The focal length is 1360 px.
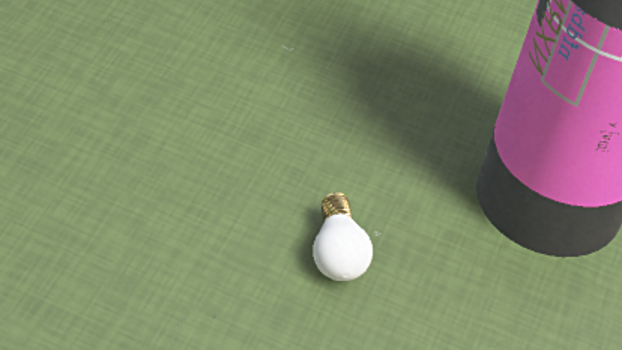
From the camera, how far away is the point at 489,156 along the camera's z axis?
2.253ft

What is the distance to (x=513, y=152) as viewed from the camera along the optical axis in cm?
65.8

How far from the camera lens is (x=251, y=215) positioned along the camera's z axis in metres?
0.68

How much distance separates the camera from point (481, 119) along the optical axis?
742 mm

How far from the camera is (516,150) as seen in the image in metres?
0.66

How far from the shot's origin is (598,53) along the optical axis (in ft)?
1.93

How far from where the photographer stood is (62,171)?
0.68m
